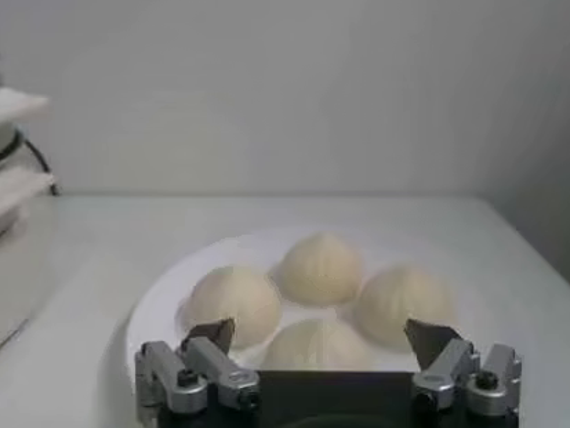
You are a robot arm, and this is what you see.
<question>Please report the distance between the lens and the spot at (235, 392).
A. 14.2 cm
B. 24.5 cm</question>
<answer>A</answer>
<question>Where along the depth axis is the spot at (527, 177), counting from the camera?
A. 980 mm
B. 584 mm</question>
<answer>B</answer>
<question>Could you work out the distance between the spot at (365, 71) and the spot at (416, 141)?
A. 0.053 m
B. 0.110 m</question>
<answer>B</answer>
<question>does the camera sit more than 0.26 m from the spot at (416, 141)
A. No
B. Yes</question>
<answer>B</answer>
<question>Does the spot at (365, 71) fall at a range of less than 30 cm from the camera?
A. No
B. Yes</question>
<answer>A</answer>
